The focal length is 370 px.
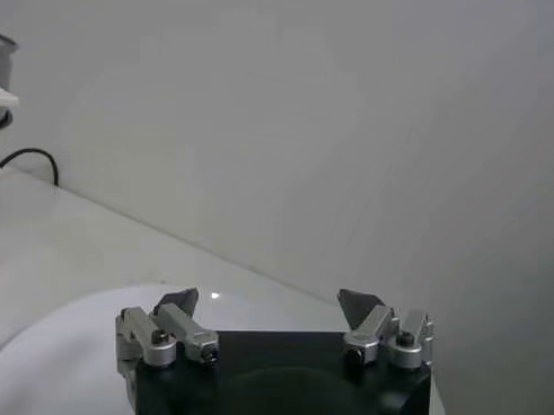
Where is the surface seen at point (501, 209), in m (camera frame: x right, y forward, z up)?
(0.280, 0.479, -0.002)

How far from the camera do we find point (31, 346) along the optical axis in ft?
0.88

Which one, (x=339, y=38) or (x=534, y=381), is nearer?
(x=339, y=38)

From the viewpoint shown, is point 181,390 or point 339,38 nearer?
point 181,390

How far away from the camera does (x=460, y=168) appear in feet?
1.56

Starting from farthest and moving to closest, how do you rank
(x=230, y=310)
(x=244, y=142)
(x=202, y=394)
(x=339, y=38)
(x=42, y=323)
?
(x=244, y=142) → (x=339, y=38) → (x=230, y=310) → (x=42, y=323) → (x=202, y=394)

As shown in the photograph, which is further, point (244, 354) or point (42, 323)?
point (42, 323)

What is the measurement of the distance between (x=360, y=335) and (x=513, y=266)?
0.43 m

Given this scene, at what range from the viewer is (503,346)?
1.707 ft

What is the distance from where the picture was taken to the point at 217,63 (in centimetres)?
50.6

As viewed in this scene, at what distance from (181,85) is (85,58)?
0.16 meters

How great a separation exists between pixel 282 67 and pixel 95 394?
16.53 inches

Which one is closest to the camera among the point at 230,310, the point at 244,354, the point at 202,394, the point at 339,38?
the point at 202,394

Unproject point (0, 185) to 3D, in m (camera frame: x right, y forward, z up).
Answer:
(-0.422, 0.533, 0.034)

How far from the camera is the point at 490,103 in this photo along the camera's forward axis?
1.485 ft

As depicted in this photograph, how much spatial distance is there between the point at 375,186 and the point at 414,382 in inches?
15.05

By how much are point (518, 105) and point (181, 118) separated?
0.43 meters

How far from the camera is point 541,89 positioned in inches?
17.34

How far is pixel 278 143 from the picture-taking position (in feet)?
1.68

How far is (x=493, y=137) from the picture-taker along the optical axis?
46.0cm

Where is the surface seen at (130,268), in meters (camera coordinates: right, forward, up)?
(-0.186, 0.454, -0.078)

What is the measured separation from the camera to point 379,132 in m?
0.48

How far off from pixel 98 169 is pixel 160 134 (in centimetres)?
12.8
